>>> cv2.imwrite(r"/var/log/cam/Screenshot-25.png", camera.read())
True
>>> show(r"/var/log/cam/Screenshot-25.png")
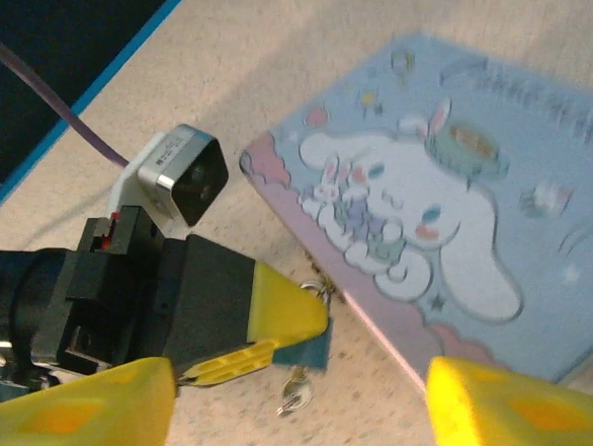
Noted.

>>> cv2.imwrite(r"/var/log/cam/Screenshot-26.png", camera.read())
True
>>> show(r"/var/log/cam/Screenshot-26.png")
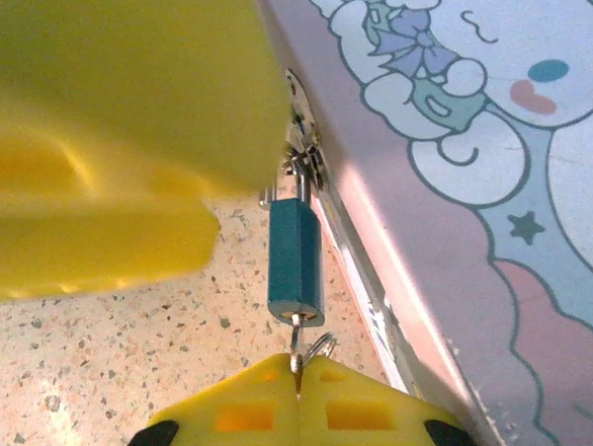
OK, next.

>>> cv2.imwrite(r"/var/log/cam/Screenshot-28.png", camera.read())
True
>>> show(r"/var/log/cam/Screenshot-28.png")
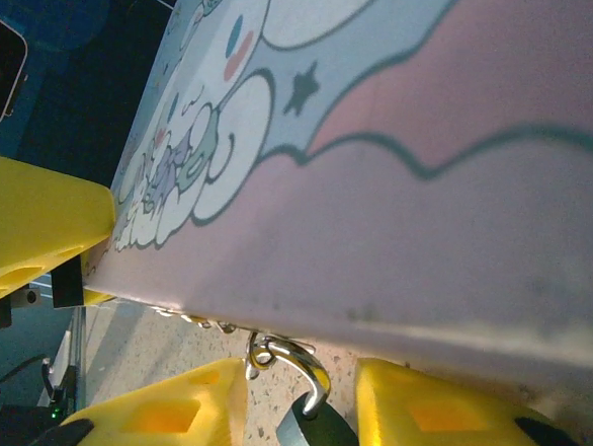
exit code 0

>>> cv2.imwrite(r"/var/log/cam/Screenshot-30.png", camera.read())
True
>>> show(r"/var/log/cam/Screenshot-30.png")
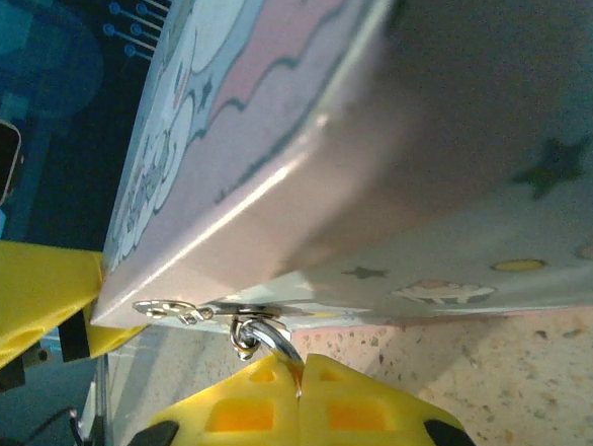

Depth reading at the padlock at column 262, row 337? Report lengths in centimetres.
8.9 centimetres
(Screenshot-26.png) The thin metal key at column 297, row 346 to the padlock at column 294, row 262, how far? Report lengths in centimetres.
2.0 centimetres
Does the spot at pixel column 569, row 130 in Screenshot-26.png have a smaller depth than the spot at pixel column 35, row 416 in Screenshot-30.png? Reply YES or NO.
YES
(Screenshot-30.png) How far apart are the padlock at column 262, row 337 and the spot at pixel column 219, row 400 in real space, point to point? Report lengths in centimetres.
2.1 centimetres
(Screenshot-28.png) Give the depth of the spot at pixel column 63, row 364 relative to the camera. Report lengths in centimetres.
61.1 centimetres
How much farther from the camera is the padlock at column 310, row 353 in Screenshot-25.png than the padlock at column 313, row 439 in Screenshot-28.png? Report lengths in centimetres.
7.9 centimetres
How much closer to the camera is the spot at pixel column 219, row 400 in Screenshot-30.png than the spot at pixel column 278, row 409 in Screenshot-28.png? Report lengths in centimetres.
7.5 centimetres
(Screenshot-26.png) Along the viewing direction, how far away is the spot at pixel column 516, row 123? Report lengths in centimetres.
7.5 centimetres
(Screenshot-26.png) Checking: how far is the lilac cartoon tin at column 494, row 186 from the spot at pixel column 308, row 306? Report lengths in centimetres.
4.2 centimetres
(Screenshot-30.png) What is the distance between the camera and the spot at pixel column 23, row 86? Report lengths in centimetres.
62.7 centimetres
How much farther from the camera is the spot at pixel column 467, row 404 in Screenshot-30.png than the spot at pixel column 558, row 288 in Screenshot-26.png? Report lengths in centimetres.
2.9 centimetres
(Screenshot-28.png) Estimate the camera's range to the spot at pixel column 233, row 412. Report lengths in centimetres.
7.2 centimetres
